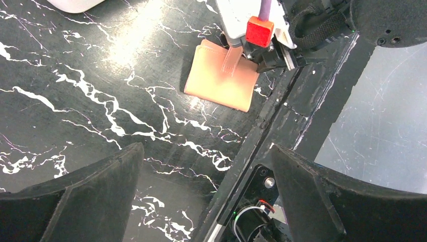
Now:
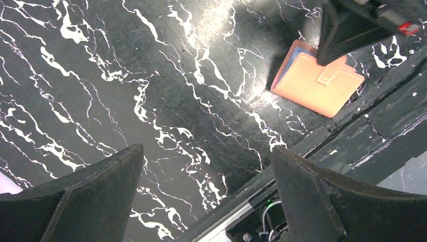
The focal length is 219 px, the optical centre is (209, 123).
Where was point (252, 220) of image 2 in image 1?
[227, 238]
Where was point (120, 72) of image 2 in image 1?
[25, 158]
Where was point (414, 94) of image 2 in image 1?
[314, 72]
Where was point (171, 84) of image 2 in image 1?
[90, 148]
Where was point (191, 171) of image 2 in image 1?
[149, 221]
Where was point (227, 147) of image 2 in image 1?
[175, 184]
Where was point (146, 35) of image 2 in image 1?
[39, 109]
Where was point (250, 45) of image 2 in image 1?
[156, 80]
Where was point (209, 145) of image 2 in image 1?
[156, 189]
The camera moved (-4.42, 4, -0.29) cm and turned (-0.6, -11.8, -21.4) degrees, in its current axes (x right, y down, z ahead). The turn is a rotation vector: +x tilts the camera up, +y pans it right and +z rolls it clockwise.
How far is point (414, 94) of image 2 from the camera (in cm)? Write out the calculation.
Match in image 1: (314, 72)
Lens distortion: small
Corrected for the turn = (314, 72) rotated by (0.6, 11.8, 21.4) degrees = (390, 119)
Shift in y = 119 - 94 = 25 px
Pixels from centre = 119 - 123 = -4 px
Depth = (focal length × move down - pixels from centre × move ahead) / shift = (219 × 4 - (-4) × (-0.29)) / 25 = (876 - 1.16) / 25 = 874.84 / 25 = 35.0 cm
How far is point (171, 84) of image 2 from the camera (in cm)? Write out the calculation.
Match in image 1: (90, 148)
Lens distortion: small
Corrected for the turn = (90, 148) rotated by (0.6, 11.8, 21.4) degrees = (142, 110)
Shift in x = 142 - 171 = -29 px
Pixels from centre = 142 - 209 = -67 px
Depth = (focal length × move right - pixels from centre × move ahead) / shift = (219 × (-4.42) - (-67) × (-0.29)) / (-29) = (-967.98 - 19.43) / (-29) = -987.41 / (-29) = 34.0 cm
